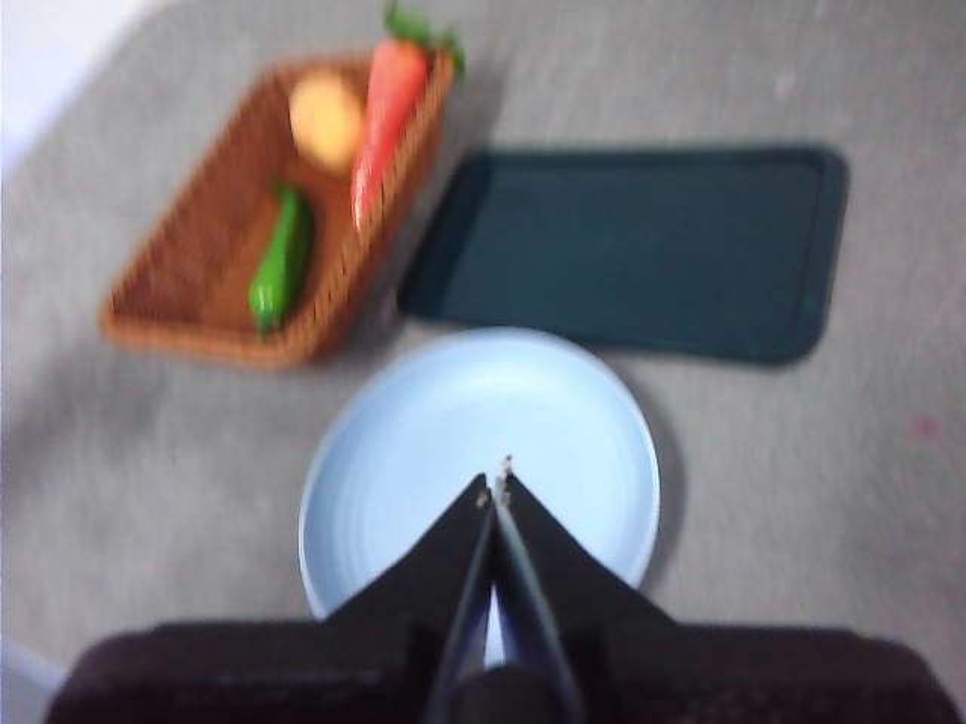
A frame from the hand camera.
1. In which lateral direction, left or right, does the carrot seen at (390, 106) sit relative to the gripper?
left
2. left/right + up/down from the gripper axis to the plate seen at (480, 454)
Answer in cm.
left: 0.9 cm and down: 12.3 cm
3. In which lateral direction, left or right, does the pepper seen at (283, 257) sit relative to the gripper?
left
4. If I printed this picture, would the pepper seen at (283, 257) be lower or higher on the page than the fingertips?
higher
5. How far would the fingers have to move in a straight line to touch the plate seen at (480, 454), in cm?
27.4 cm
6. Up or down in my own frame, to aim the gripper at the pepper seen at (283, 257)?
down
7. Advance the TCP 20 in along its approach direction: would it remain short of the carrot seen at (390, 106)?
no
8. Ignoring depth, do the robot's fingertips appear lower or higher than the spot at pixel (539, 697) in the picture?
higher
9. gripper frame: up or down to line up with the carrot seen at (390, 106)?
up
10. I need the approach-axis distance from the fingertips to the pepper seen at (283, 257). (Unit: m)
0.374 m
